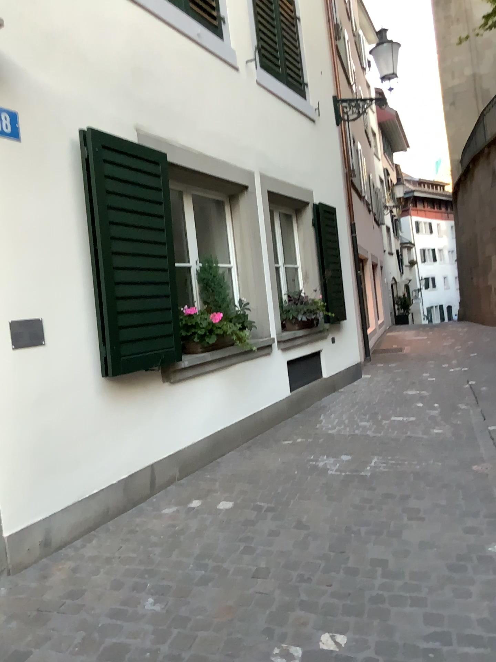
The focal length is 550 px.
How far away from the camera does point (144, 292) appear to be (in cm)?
364

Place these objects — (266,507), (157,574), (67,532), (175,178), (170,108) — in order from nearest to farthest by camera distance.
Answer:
(157,574) → (67,532) → (266,507) → (170,108) → (175,178)

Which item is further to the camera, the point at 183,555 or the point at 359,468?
the point at 359,468

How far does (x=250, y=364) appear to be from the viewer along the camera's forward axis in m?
4.98

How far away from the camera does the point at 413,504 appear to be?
10.6ft

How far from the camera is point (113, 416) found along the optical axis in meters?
3.47

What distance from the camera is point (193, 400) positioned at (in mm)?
4305

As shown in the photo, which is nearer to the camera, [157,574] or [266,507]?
[157,574]

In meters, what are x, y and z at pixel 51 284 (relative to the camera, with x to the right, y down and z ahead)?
(-1.09, -0.22, 3.07)

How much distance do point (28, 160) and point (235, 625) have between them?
98.6 inches

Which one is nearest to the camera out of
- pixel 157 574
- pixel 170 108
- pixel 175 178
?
pixel 157 574

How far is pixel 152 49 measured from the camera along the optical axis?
408 cm

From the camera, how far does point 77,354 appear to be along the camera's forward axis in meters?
3.23

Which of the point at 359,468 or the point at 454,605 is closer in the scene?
the point at 454,605

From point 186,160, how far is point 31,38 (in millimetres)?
1581

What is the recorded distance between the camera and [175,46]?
4.40 m

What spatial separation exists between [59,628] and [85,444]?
1.15 metres

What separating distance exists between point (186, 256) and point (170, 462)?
180 cm

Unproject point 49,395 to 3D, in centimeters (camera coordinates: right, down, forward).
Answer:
(-108, 39, 301)

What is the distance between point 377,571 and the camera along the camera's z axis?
252 centimetres

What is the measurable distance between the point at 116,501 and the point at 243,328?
199cm

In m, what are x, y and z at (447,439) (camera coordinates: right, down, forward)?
(1.60, 0.93, 4.40)

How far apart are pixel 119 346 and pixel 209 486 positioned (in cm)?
115
